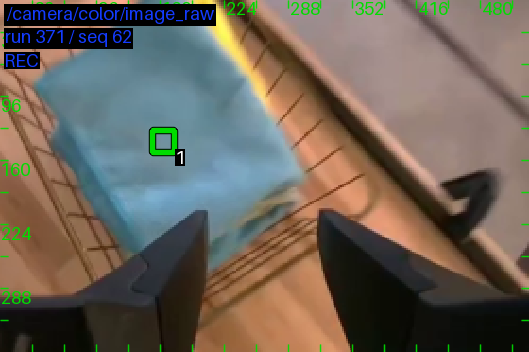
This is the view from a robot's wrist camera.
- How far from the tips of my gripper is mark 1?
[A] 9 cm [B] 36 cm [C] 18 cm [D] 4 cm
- C
